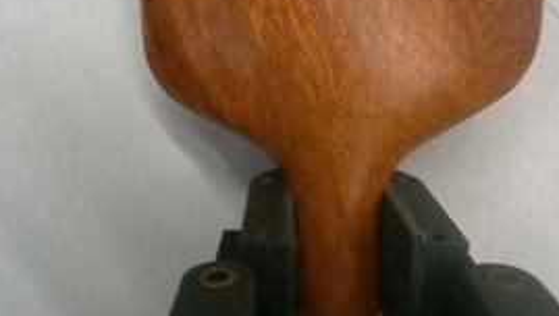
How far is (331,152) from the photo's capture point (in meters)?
0.079

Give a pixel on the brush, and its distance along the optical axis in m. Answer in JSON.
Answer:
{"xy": [339, 71], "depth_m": 0.079}

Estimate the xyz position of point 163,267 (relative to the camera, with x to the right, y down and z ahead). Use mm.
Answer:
(-31, 29, 120)

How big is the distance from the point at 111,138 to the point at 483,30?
0.316 feet

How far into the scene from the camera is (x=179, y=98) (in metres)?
0.083

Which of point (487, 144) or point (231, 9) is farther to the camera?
point (487, 144)

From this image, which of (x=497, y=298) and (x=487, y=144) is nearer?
(x=497, y=298)

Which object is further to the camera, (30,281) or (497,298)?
(30,281)

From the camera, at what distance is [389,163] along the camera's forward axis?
8.2cm

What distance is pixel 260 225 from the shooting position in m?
0.074

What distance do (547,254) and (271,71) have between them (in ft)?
0.285

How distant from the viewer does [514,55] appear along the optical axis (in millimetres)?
82

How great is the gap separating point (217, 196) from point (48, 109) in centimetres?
5.5

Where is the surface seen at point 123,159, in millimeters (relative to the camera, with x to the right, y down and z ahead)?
(-43, 0, 125)

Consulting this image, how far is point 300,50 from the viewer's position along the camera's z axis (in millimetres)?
79

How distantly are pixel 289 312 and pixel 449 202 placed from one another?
0.210ft

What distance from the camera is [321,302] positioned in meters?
0.080

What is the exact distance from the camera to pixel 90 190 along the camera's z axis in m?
0.125
